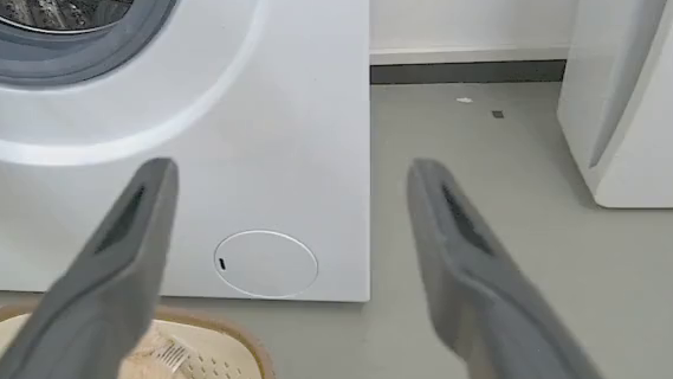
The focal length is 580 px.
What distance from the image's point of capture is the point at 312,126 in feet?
1.679

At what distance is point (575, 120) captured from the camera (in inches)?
33.38

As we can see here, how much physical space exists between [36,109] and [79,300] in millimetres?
530

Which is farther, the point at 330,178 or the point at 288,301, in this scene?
the point at 288,301

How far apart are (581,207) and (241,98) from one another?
21.05 inches

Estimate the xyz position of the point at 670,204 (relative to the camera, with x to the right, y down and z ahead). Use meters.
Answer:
(0.427, 0.017, 0.789)

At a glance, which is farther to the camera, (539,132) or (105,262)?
(539,132)

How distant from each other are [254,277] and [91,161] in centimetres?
22.0

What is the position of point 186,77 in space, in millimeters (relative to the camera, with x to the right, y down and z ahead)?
(-134, -100, 502)

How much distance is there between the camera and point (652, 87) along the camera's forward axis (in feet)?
2.165

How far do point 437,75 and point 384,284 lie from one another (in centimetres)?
46.4

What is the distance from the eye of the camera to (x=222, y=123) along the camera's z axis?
1.682 ft

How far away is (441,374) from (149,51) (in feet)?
1.462

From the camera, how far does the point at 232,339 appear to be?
1.671 ft

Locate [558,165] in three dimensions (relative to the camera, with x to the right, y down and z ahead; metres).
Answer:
(0.324, -0.038, 0.887)

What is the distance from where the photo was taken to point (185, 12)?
464mm

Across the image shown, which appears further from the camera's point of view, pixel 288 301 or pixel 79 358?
pixel 288 301

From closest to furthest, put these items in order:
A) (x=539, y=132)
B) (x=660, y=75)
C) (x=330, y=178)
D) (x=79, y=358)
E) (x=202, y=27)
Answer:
1. (x=79, y=358)
2. (x=202, y=27)
3. (x=330, y=178)
4. (x=660, y=75)
5. (x=539, y=132)

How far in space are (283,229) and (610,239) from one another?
0.439 meters

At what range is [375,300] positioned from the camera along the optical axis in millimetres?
718

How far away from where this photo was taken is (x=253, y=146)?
0.529m

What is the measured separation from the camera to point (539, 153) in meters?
0.911

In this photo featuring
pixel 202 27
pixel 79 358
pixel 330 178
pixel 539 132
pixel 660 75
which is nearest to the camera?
pixel 79 358
